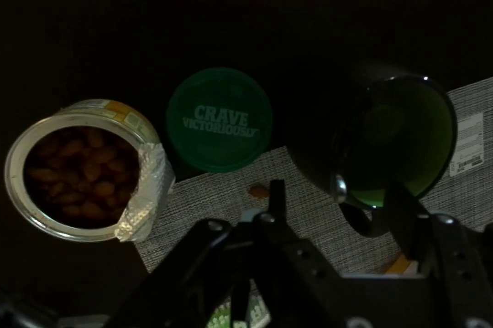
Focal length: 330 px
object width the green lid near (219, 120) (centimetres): 8
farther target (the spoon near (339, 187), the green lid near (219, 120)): green lid
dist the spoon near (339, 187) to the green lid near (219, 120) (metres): 0.15
